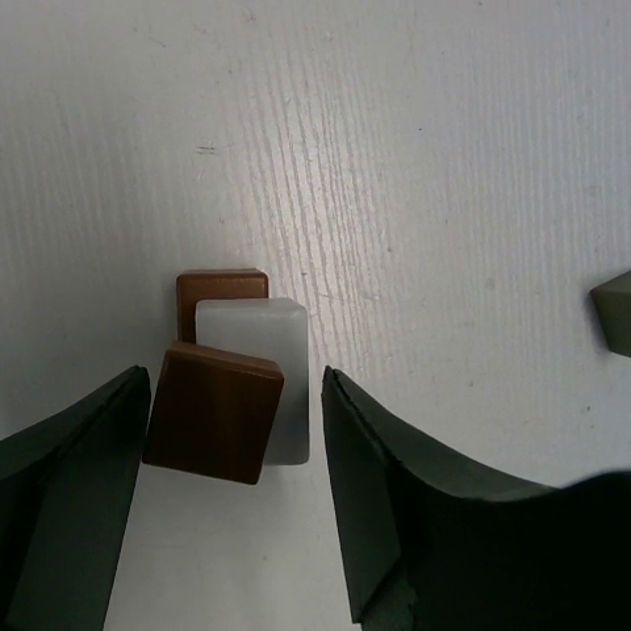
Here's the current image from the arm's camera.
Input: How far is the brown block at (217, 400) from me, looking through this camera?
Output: 12 centimeters
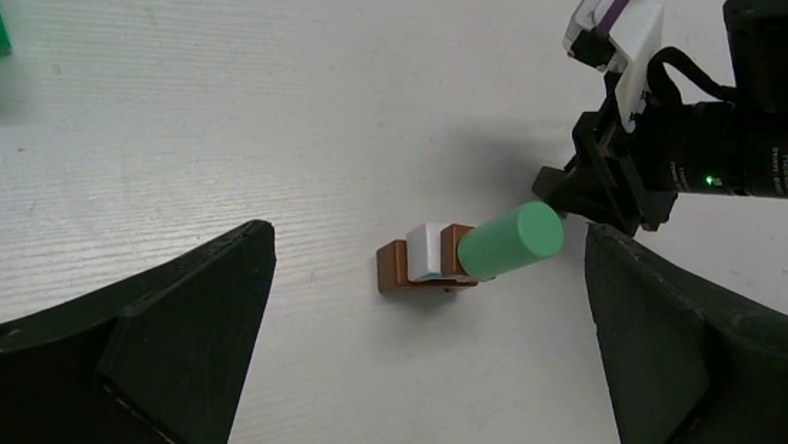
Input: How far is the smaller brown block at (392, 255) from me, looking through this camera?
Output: 36 centimeters
